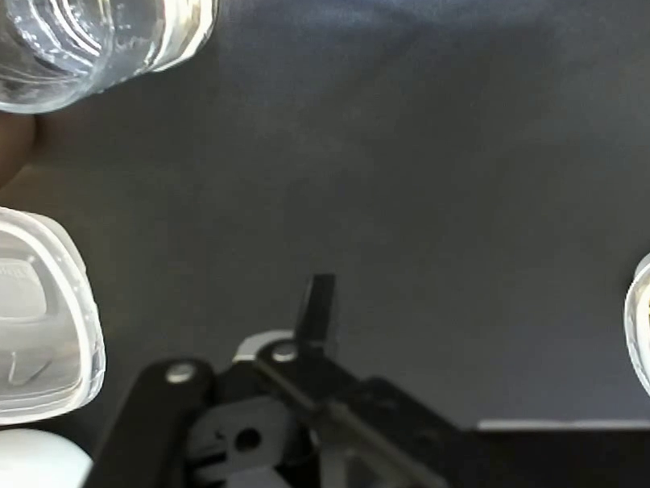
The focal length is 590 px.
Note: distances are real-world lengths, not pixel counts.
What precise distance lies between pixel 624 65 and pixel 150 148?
1.086 ft

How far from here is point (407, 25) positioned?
38.1 cm

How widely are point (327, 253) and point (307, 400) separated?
0.35m

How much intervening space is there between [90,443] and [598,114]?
505 millimetres

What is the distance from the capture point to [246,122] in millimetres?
418

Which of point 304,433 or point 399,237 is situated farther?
point 399,237

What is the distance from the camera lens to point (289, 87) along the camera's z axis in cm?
40.5

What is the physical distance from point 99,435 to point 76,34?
34.9 centimetres

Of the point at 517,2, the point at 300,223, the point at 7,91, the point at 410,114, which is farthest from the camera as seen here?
the point at 300,223

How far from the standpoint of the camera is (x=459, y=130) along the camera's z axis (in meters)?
0.40

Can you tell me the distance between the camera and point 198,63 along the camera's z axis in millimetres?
406

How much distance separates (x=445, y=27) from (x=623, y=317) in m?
0.26

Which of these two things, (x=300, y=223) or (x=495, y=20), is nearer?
(x=495, y=20)

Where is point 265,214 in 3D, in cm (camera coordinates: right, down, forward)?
(-4.3, -2.1, 44.5)

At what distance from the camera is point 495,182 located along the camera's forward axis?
16.39 inches

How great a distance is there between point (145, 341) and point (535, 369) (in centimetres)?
32.1

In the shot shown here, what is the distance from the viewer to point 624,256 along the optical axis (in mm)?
428

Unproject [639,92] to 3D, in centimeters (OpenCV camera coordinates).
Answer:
(21.3, -10.3, 38.0)

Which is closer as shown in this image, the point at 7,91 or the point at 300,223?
the point at 7,91

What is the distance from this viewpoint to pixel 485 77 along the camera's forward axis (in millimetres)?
388

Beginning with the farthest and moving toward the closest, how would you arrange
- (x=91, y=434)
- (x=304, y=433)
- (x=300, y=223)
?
1. (x=91, y=434)
2. (x=300, y=223)
3. (x=304, y=433)

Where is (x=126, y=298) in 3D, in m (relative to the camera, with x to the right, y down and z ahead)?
(-0.155, 0.043, 0.488)

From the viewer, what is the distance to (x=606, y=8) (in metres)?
0.36
